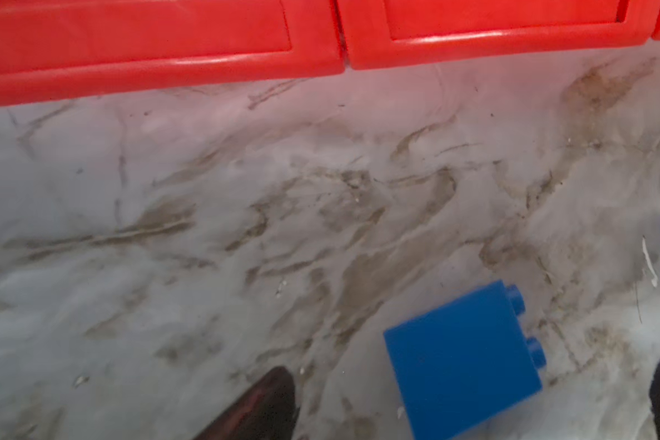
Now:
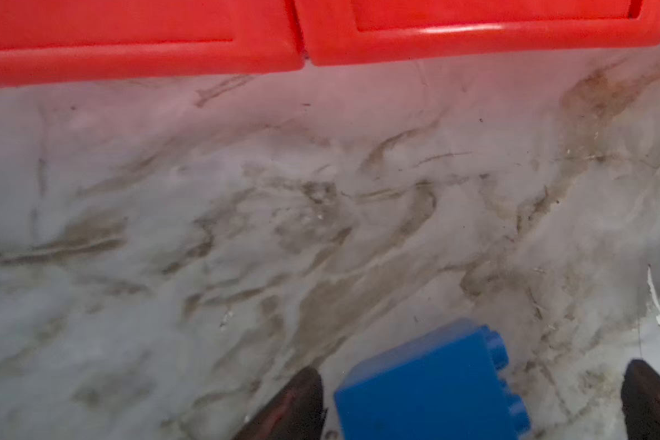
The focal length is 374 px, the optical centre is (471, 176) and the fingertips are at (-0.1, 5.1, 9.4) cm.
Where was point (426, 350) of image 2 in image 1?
[456, 300]
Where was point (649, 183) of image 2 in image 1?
[641, 165]
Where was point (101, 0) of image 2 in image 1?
[185, 21]
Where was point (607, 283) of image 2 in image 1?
[607, 252]
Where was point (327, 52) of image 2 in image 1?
[366, 58]
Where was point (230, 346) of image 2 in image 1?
[285, 310]
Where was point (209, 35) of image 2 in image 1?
[268, 47]
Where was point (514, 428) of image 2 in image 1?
[533, 362]
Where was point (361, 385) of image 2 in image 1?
[405, 326]
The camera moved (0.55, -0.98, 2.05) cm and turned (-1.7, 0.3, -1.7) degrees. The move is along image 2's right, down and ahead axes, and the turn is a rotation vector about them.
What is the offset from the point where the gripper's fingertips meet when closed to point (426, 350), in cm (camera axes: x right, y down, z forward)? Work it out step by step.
Match in image 1: (456, 300)
Lens distortion: small
Corrected for the turn = (456, 300) rotated by (1.7, -0.3, 1.7) degrees = (451, 287)
Disparity in y = 287 - 350 = -63 px
Pixels from centre = 287 - 176 = 111 px
Depth = (focal length * move down - pixels from centre * move ahead) / disparity = (374 * (-0.98) - 111 * 2.05) / (-63) = (-366.52 - 227.55) / (-63) = -594.07 / (-63) = 9.4 cm
Right of the camera: about -1.1 cm
Down from the camera: about 4.1 cm
Offset = (right, down, depth) - fingertips = (-1.1, 4.1, 9.4) - (-0.1, 5.1, 9.4) = (-1.0, -1.0, 0.0) cm
Between the fingers? yes
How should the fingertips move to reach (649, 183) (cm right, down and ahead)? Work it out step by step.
Match in image 1: (641, 165)
Lens distortion: small
Corrected for the turn = (641, 165) rotated by (1.7, -0.3, 1.7) degrees = (639, 159)
Disparity in y = 159 - 183 = -24 px
Pixels from centre = 159 - 176 = -17 px
Depth = (focal length * move down - pixels from centre * move ahead) / disparity = (374 * (-0.98) - (-17) * 2.05) / (-24) = (-366.52 - (-34.85)) / (-24) = -331.67 / (-24) = 13.8 cm
Right of the camera = (x - centre x) * depth / focal length = (649 - 471) * 13.8 / 374 = 6.6 cm
Down from the camera = (y - centre y) * depth / focal length = (183 - 176) * 13.8 / 374 = 0.3 cm
Offset = (right, down, depth) - fingertips = (6.6, 0.3, 13.8) - (-0.1, 5.1, 9.4) = (6.7, -4.8, 4.4) cm
Between the fingers? no
